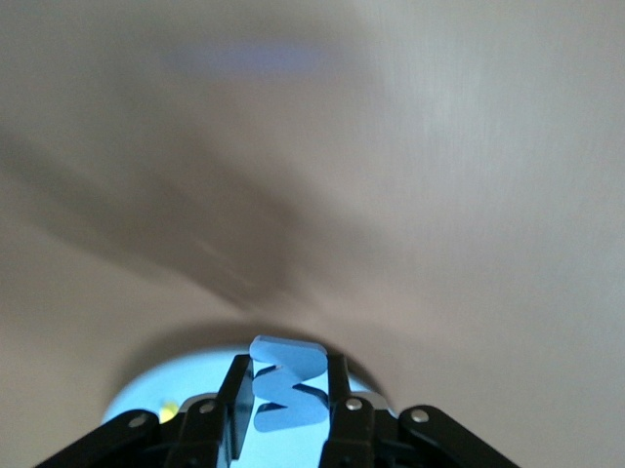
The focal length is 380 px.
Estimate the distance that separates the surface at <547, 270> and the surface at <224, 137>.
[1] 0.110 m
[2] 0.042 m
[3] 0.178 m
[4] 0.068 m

[3]

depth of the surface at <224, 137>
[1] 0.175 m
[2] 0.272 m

[1]

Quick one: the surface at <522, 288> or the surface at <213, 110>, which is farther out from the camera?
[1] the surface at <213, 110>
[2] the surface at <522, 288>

[2]

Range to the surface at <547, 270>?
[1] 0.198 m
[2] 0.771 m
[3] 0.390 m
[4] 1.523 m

[1]

